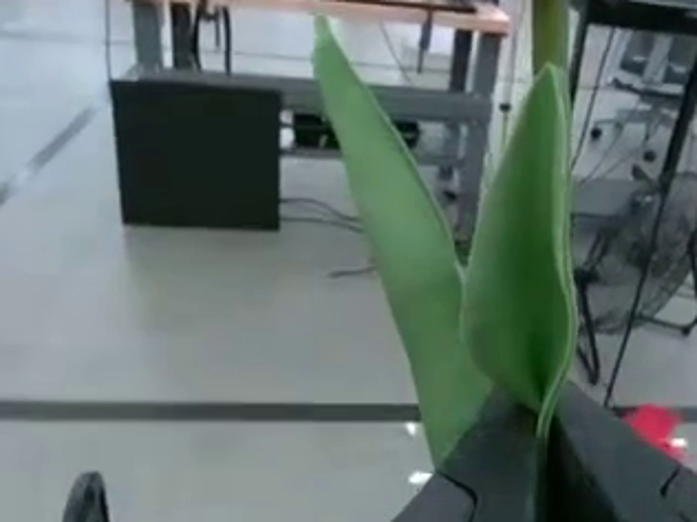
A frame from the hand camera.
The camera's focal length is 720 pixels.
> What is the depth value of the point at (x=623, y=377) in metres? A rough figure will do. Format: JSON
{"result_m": 2.1}
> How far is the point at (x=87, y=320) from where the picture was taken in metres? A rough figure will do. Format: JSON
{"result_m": 2.2}
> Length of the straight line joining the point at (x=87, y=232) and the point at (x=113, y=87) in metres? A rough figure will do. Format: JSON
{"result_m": 0.5}
